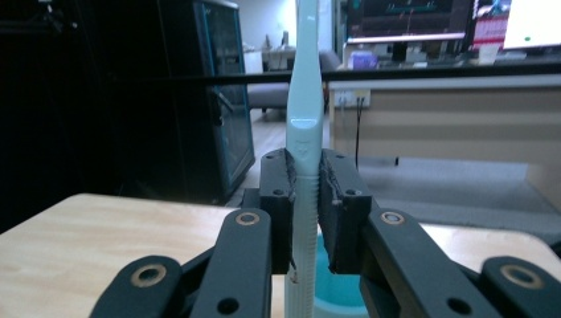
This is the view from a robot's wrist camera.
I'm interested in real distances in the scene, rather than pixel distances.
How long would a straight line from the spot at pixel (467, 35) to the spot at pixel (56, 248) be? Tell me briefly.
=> 1.98 meters
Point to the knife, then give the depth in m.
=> I can't see the knife here.
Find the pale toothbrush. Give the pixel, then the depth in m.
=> (306, 153), 0.10 meters
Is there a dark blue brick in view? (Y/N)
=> N
